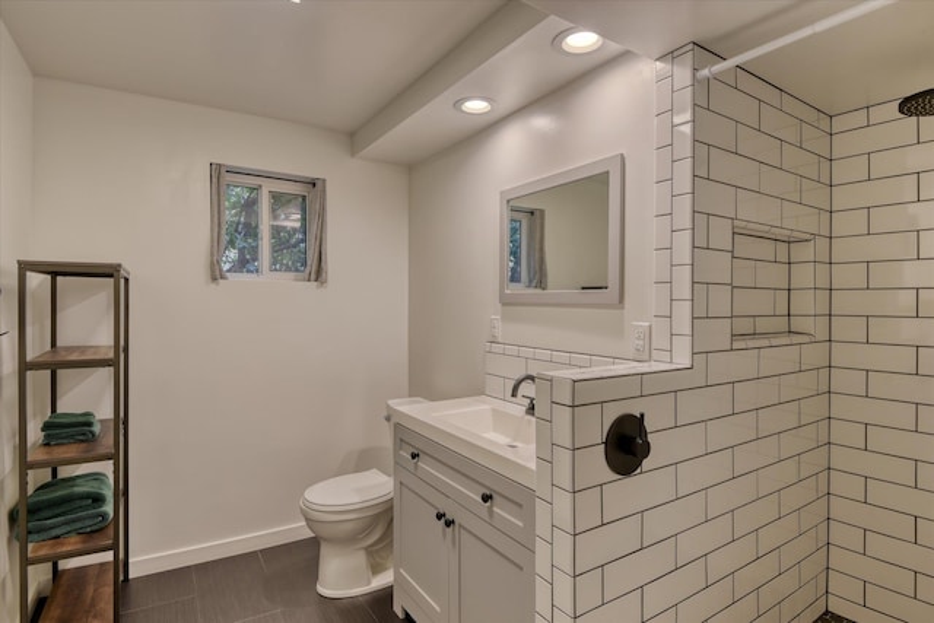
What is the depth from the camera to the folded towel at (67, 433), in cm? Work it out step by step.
Edges: (41, 441), (100, 430)
Physical span across the view ≈ 25.2 cm
Span in pixels = sqrt((100 - 41)^2 + (441 - 430)^2) = 60 px
Focal length ≈ 500 px
Depth = focal length * physical span / span in pixels = 500 * 25.2 / 60 = 210.0 cm
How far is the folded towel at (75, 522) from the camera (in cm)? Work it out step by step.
Edges: (27, 537), (112, 511)
Physical span across the view ≈ 36.1 cm
Span in pixels = sqrt((112 - 27)^2 + (537 - 511)^2) = 89 px
Depth = focal length * physical span / span in pixels = 500 * 36.1 / 89 = 202.8 cm
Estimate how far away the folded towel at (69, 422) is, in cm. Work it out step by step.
Edges: (42, 423), (96, 418)
Physical span across the view ≈ 23.0 cm
Span in pixels = sqrt((96 - 42)^2 + (423 - 418)^2) = 54 px
Depth = focal length * physical span / span in pixels = 500 * 23.0 / 54 = 213.0 cm
